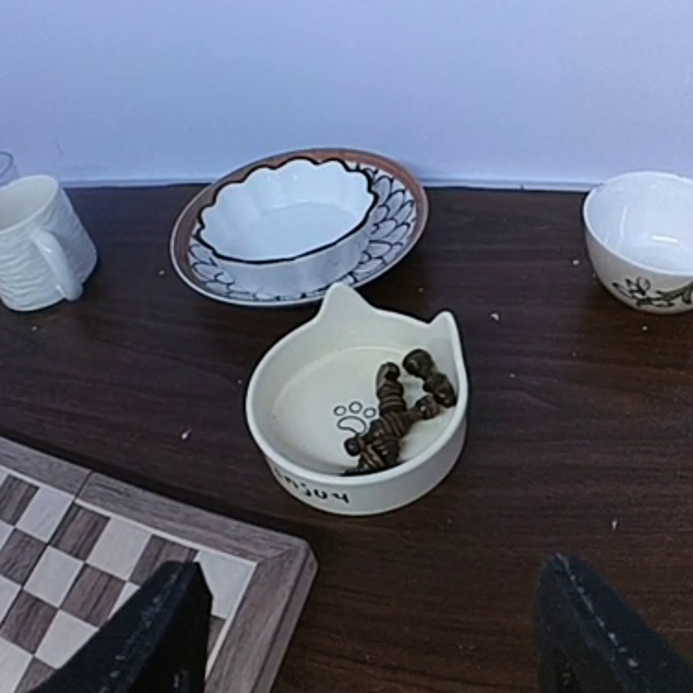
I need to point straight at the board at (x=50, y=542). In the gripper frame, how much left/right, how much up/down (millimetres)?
Left: 178 mm, then down: 180 mm.
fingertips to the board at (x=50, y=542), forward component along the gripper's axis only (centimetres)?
Around 14.7 cm.
